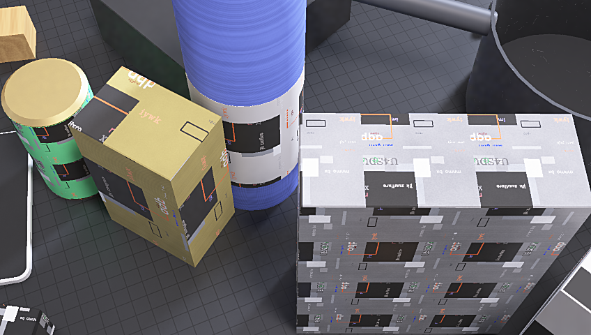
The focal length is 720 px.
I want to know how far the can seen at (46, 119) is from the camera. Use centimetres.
53.6cm.
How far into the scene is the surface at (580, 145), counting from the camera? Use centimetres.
57.5cm.
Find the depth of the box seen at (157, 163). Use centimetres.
48.7cm.
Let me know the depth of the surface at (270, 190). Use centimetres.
61.1cm.
